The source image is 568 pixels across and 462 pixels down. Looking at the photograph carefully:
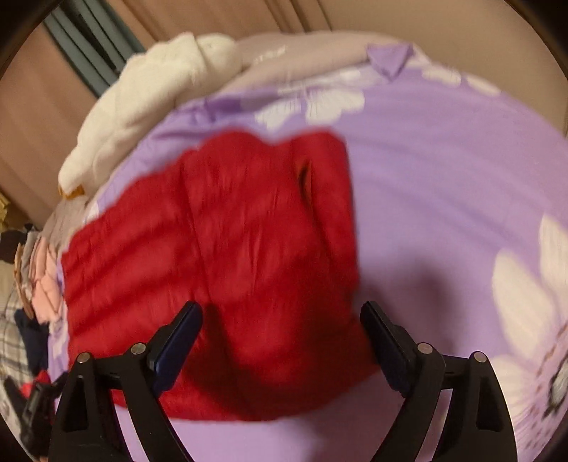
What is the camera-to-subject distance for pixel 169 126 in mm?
307

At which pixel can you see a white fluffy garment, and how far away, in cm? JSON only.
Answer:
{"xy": [142, 96], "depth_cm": 28.5}

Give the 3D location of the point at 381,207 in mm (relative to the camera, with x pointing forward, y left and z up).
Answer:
(158, -78, 29)

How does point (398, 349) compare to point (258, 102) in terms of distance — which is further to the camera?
point (258, 102)

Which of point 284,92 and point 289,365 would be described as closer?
point 289,365

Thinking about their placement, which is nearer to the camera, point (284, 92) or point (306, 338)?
point (306, 338)

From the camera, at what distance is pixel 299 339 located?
0.103m

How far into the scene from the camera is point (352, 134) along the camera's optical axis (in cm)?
21.0

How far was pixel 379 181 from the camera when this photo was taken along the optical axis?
0.558 ft

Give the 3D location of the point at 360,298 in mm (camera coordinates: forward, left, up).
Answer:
(132, -50, -35)

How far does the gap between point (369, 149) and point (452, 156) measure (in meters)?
0.085

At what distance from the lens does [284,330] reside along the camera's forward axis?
0.105m

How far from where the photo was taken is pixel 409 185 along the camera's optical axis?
0.155 metres

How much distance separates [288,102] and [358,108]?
0.394ft

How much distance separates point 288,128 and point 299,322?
0.253 meters

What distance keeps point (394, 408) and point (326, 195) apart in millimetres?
149

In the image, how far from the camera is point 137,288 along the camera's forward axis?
133mm

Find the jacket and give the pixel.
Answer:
(231, 256)

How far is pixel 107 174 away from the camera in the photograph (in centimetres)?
38.7
